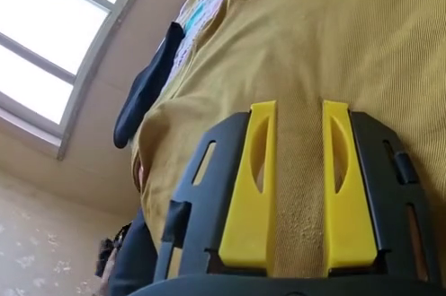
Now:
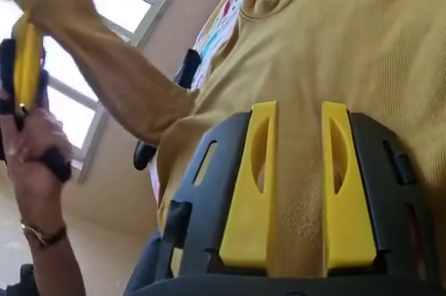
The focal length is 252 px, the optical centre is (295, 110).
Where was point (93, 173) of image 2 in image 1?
[72, 150]
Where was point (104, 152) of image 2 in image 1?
[83, 127]
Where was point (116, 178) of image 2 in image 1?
[94, 155]
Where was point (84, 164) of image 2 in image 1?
[63, 141]
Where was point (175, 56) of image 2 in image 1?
[157, 29]
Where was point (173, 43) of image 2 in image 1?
[154, 15]
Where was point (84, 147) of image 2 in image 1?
[63, 123]
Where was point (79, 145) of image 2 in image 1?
[57, 121]
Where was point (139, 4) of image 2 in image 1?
out of view
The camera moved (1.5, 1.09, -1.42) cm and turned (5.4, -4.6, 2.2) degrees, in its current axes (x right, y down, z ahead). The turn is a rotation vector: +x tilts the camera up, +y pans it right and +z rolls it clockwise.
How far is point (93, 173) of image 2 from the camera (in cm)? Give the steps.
Match in image 1: (72, 150)
Lens distortion: too large to triangulate
Estimated depth ~ 136.5 cm
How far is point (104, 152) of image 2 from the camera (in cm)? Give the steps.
Match in image 1: (83, 127)
Lens distortion: too large to triangulate
Estimated depth ~ 140.7 cm
